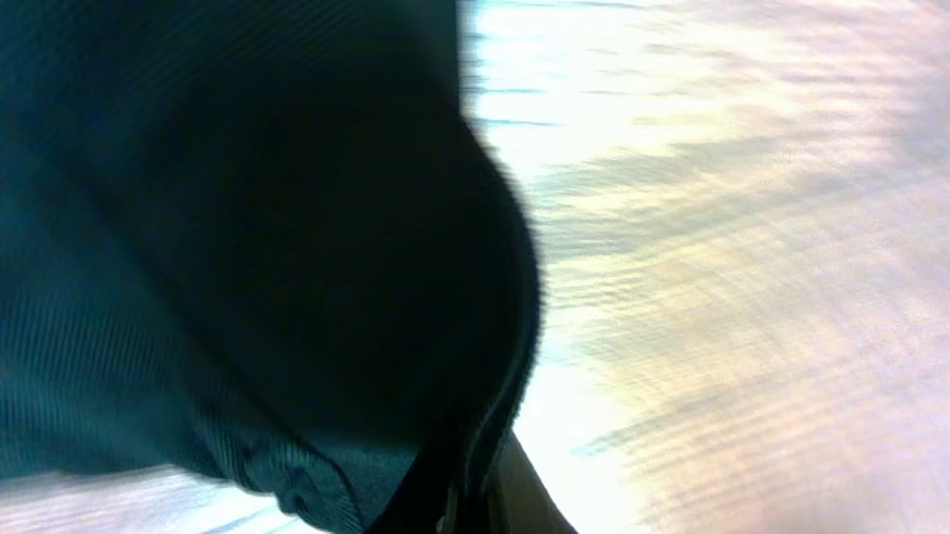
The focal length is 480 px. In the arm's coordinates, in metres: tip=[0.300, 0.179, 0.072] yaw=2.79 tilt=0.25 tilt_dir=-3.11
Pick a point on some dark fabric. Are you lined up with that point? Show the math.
Dark fabric: at (269, 276)
Spot straight below the gripper: (420, 298)
Error right in the image ≈ -0.047 m
Error up in the image ≈ 0.011 m
Image right, in the arm's axes = (cos(yaw), sin(yaw)) = (cos(2.79), sin(2.79)) = (-0.939, 0.344)
Image up, in the arm's axes = (-sin(yaw), cos(yaw)) = (-0.344, -0.939)
Move = error right × image right + error up × image up = -0.047 × (-0.939, 0.344) + 0.011 × (-0.344, -0.939) = (0.040, -0.026) m
Goal = tip + move = (0.300, 0.179) + (0.040, -0.026) = (0.340, 0.153) m
Length of the move = √(0.040² + (-0.026)²) = 0.048 m
Lined up (within 0.02 m)? 0.048 ≥ 0.02, so no
